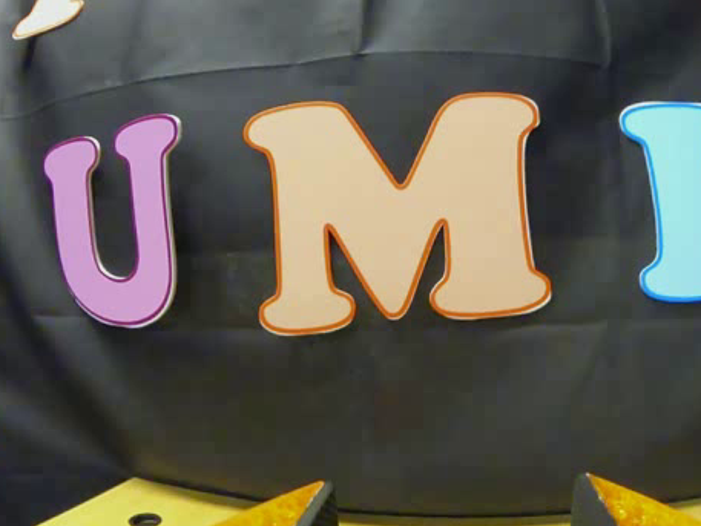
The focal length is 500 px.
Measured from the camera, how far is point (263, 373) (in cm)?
61.8

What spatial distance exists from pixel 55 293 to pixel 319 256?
1.572 ft

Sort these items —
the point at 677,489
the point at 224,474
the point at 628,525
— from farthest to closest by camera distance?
the point at 224,474 > the point at 677,489 > the point at 628,525

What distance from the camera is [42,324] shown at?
2.381ft

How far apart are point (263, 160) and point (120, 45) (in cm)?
42.5

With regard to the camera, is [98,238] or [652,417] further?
[98,238]

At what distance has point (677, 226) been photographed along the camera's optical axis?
49.3cm

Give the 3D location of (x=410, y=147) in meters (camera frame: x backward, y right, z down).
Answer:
(-0.577, 0.069, -0.159)

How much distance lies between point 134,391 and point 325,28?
65.3 cm

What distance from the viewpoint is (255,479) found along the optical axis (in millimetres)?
657

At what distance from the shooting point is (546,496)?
0.54m

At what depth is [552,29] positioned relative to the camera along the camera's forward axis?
54.3 centimetres

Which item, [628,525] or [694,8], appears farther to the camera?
[694,8]

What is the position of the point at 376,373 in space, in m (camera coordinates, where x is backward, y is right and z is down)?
(-0.581, 0.029, 0.152)

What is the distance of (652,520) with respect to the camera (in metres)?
0.09

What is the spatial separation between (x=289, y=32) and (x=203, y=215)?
12.32 inches

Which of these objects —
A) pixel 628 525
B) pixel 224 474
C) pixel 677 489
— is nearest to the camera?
pixel 628 525

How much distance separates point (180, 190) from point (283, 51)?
25.8 cm

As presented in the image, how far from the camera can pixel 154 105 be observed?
675 millimetres

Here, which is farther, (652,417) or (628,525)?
(652,417)

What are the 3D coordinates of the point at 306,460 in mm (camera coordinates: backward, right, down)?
(-624, -71, 304)

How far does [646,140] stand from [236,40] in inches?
23.27

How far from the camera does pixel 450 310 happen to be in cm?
55.6
